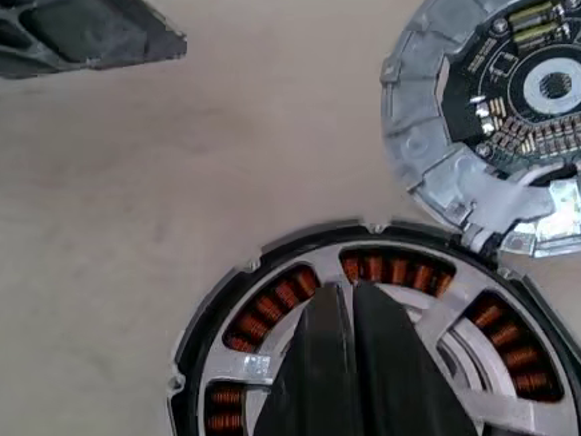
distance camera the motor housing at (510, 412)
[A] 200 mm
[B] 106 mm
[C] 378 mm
B
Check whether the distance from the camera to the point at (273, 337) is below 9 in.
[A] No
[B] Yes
B
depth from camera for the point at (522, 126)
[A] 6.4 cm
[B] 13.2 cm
B
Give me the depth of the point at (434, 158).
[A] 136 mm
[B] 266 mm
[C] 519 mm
A
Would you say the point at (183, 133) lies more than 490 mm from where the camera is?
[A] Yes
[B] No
B
